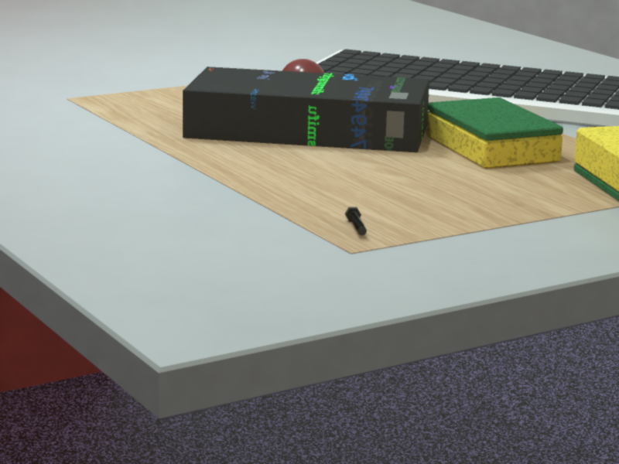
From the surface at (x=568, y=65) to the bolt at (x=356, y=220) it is 0.57 metres.
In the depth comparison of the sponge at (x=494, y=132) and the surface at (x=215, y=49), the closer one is the sponge at (x=494, y=132).
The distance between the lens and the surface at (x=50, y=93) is 1.38 metres.
